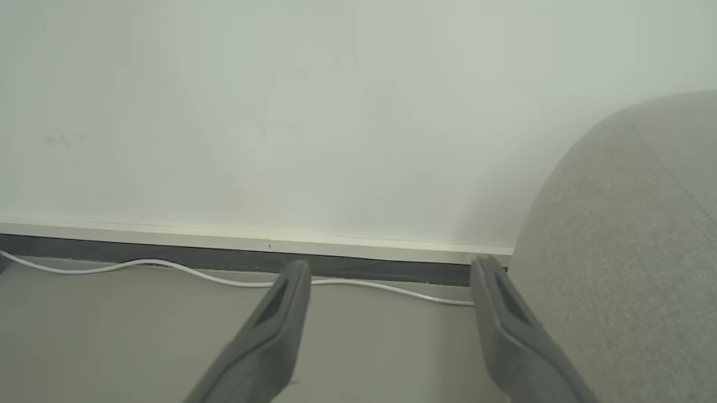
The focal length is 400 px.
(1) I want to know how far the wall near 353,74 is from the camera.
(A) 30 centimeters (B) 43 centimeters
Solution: (B) 43 centimeters
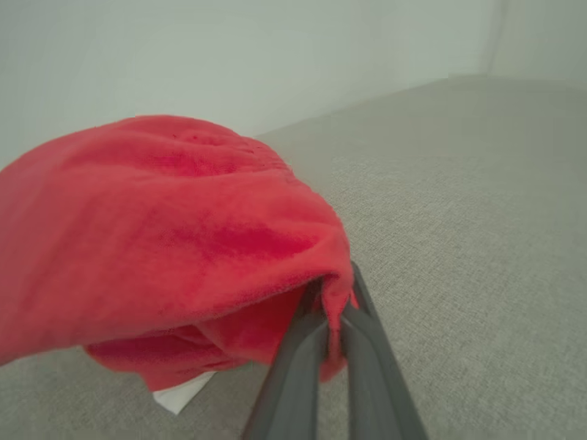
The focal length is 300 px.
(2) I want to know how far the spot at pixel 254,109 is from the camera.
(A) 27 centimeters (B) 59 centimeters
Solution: (B) 59 centimeters
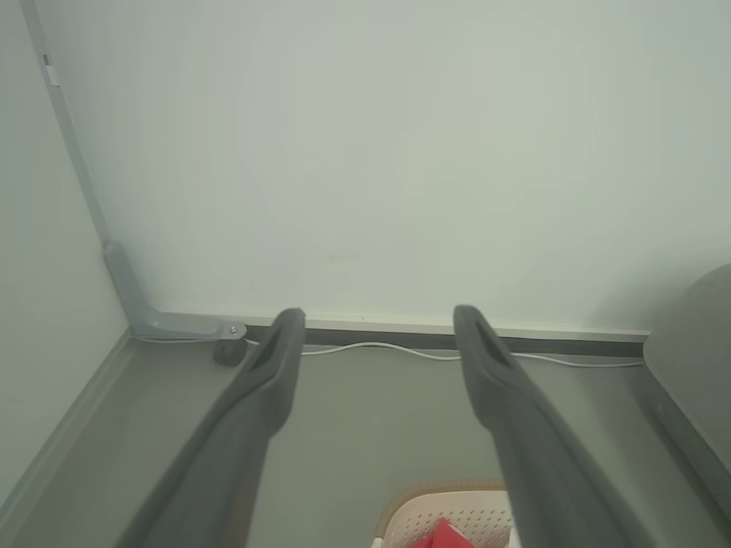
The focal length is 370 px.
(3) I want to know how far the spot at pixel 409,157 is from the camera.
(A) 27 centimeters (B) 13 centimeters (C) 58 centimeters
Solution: (C) 58 centimeters
